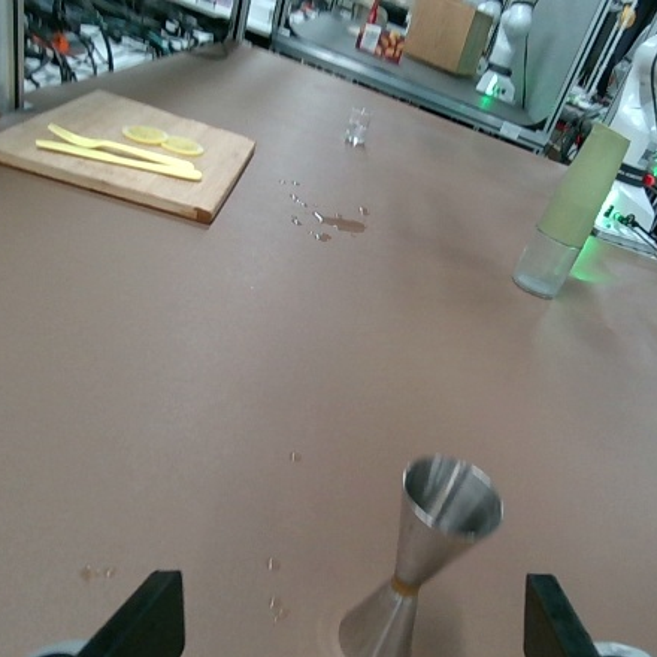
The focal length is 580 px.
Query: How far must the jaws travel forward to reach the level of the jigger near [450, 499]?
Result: 104 mm
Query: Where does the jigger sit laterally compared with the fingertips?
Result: right by 36 mm
